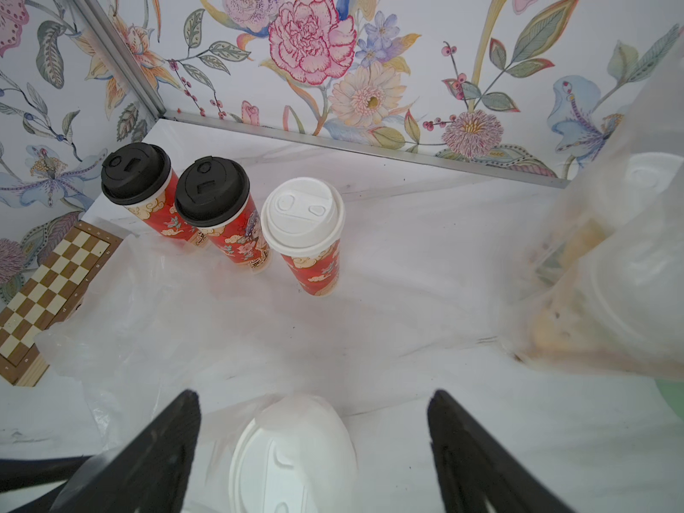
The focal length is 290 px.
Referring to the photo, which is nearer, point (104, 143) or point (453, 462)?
point (453, 462)

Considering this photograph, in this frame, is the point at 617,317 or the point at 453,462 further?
the point at 617,317

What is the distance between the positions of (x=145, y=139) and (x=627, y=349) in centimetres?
83.2

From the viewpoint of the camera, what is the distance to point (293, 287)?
0.441m

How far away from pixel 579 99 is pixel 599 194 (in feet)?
0.769

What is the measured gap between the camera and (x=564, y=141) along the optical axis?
48.4cm

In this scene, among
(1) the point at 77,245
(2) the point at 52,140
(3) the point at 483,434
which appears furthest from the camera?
(2) the point at 52,140

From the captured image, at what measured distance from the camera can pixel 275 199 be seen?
292mm

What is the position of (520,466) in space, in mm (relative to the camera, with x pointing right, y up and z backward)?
(39, -43, -70)

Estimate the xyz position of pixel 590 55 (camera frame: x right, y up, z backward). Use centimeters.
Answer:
(31.0, 23.6, -38.9)

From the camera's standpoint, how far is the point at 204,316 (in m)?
0.426

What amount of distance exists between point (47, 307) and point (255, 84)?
521 mm

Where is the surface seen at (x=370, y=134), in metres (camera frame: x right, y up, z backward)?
(0.053, 0.226, -0.571)

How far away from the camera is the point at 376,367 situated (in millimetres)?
390

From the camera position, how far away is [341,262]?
0.456 metres

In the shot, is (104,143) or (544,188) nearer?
(544,188)

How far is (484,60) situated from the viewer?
422mm

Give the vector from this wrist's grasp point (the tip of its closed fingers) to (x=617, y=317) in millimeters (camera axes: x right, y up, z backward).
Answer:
(213, 5, -144)

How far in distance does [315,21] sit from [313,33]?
17 millimetres

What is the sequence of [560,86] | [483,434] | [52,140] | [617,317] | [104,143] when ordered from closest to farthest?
[483,434], [617,317], [560,86], [52,140], [104,143]

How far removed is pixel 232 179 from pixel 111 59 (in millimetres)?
560

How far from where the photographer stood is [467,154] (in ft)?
1.788

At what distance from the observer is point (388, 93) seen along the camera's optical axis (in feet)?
1.633

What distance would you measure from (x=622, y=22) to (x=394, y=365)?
0.459 metres

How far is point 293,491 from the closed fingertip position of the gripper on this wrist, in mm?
126

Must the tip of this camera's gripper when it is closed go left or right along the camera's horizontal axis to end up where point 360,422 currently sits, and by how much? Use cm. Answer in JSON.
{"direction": "right", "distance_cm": 3.0}

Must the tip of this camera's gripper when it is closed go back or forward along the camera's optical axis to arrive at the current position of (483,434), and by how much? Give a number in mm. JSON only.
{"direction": "back", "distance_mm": 17}
